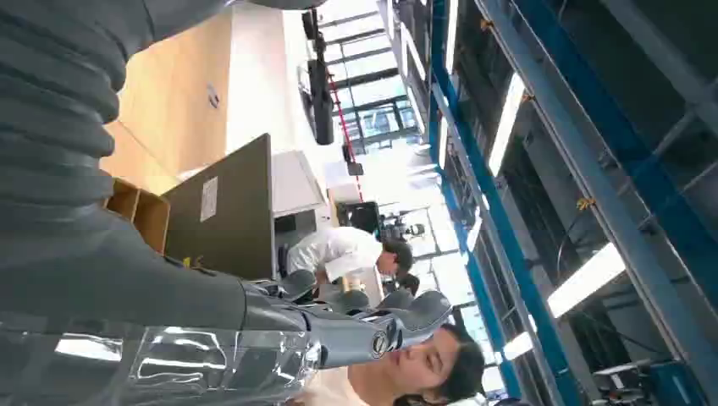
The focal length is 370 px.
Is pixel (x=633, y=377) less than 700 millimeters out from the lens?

No

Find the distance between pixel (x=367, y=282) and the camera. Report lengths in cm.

325.1 centimeters

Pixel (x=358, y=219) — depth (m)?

3.546 meters

